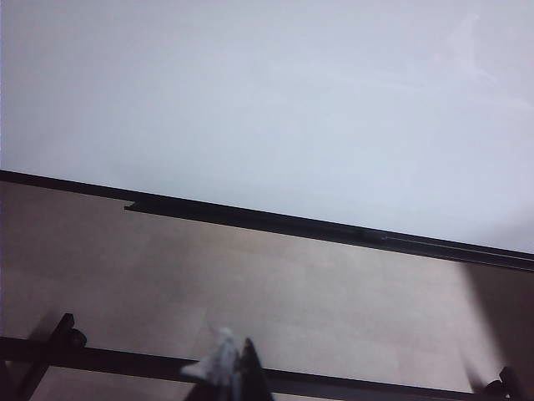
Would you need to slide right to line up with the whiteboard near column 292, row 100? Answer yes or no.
yes
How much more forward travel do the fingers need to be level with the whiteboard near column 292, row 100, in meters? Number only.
0.38
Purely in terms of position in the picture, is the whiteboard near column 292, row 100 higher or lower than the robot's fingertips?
higher
